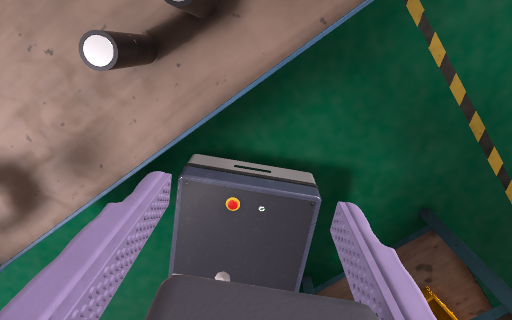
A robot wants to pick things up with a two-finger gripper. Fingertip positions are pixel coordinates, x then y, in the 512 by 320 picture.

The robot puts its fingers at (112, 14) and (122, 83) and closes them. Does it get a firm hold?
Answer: Yes

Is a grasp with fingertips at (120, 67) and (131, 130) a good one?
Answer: No

